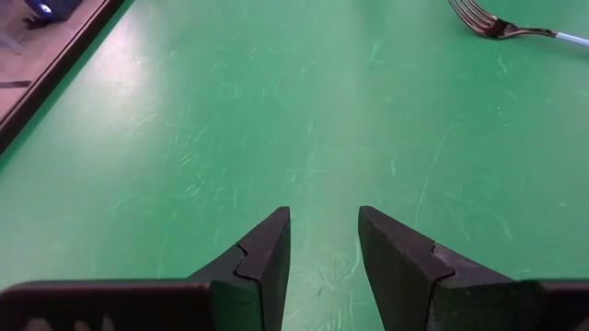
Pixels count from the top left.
Quick one: lateral offset from the jaws to the metal-tined fork near x=493, y=28?
a: left by 6.5 inches
b: right by 6.5 inches
b
Quick one: lateral offset from the jaws to the handle near x=561, y=36?
a: right by 8.0 inches
b: left by 8.0 inches
a
what depth is the handle near x=561, y=36 at
a: 4.2 inches
b: 2.8 inches
c: 6.3 inches
d: 9.4 inches
d
Robot, how far up or down in your own frame do you need to shift to line up with the handle near x=561, y=36?
a: up by 2.9 inches
b: down by 2.9 inches
a
Give me the range from the camera to the metal-tined fork near x=493, y=28.
a: 20.5 inches
b: 40.9 inches
c: 81.3 inches
d: 10.3 inches
d
